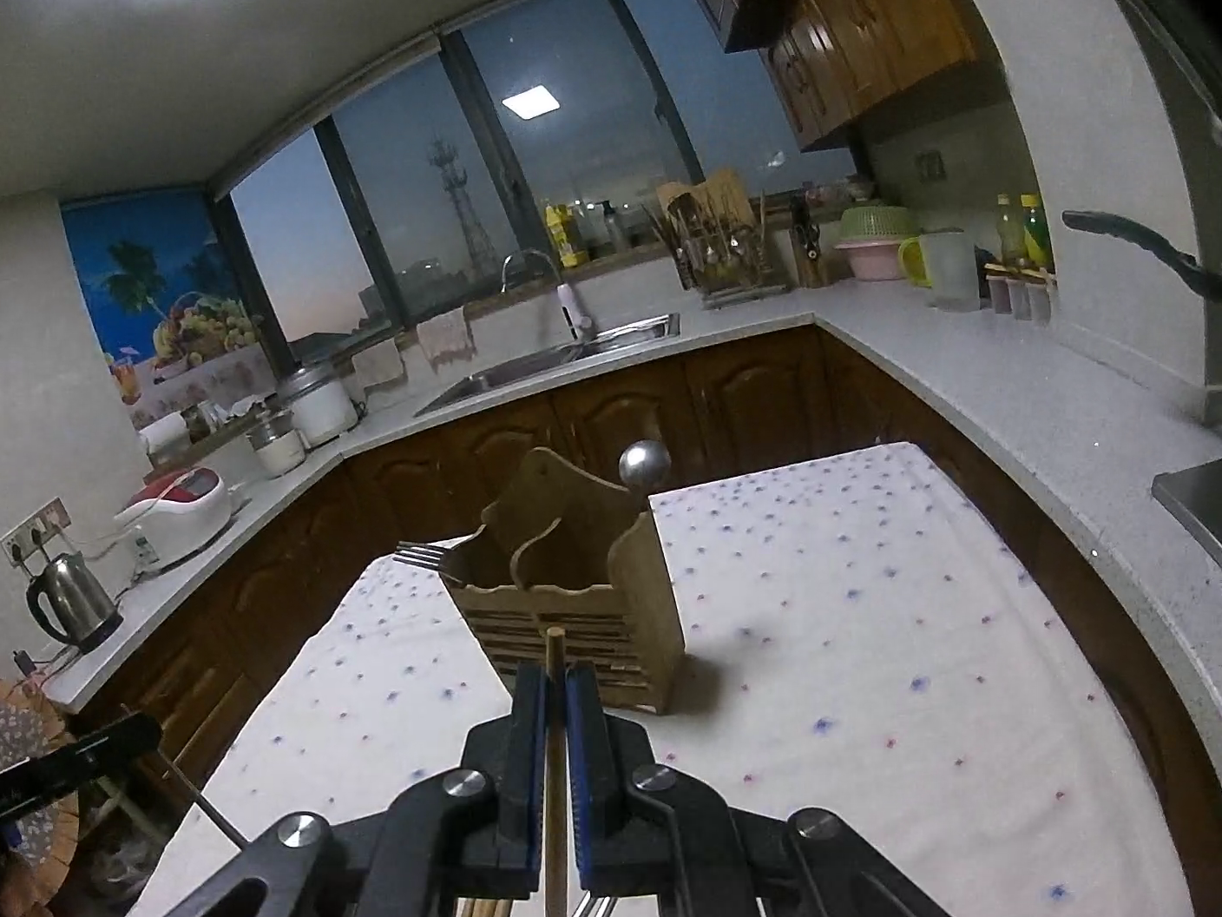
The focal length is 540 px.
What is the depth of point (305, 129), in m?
1.619
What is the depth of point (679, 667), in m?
0.390
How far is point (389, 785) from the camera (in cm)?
38.6
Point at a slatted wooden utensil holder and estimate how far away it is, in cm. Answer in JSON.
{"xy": [568, 548], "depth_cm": 38.4}
